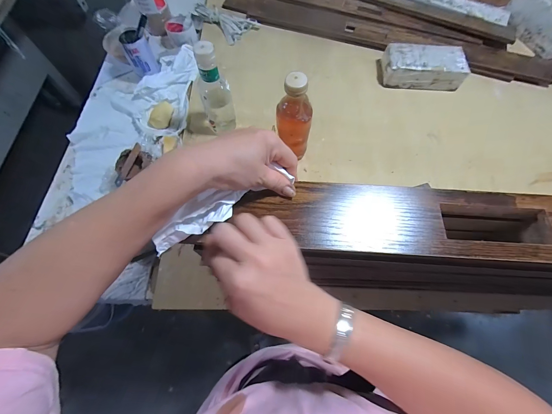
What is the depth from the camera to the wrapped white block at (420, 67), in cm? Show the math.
Edge pixels: (381, 65), (470, 69)
Real size across the view ~ 24.4 cm
Size in pixels = sqrt((470 - 381)**2 + (69 - 65)**2) = 89 px
Focal length ~ 250 px
Depth = focal length * real size / size in pixels = 250 * 24.4 / 89 = 68.5 cm
